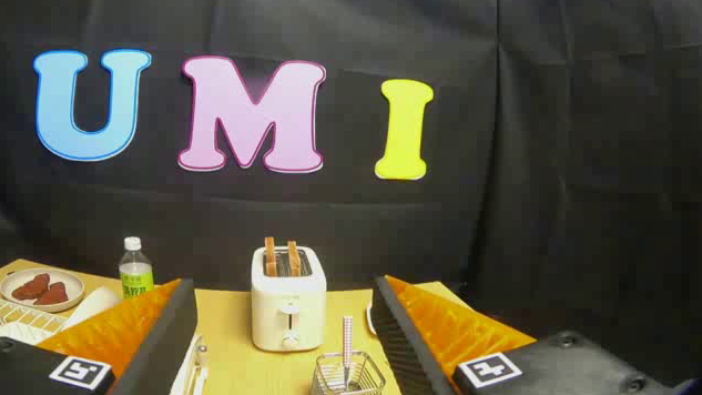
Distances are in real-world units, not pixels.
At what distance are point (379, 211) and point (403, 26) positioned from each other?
23.02 inches

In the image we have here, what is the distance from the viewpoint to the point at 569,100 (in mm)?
806

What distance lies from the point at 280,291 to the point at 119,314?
0.455 meters

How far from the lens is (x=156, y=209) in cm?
79.1

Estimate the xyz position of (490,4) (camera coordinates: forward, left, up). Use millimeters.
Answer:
(959, -486, 675)

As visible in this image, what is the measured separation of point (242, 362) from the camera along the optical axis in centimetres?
54.0

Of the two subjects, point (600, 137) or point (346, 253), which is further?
point (346, 253)

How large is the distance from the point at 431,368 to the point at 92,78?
3.080 ft

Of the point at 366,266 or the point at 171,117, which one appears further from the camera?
the point at 366,266

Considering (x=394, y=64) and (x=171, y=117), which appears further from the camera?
(x=394, y=64)

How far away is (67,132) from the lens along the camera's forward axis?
0.676 m

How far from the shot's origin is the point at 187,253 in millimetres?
837

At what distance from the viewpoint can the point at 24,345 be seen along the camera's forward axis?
61 millimetres

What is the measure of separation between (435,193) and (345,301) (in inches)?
17.05

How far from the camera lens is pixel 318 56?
839 millimetres

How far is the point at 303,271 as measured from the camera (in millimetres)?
631

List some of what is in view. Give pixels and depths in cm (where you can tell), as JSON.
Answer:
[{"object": "green bottle", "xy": [135, 270], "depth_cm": 54.5}, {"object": "plate", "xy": [93, 305]}, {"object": "small wire basket", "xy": [349, 387]}, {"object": "white toaster", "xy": [287, 305], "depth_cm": 54.4}]

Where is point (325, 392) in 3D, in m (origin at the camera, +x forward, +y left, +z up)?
(0.395, 0.019, -0.283)
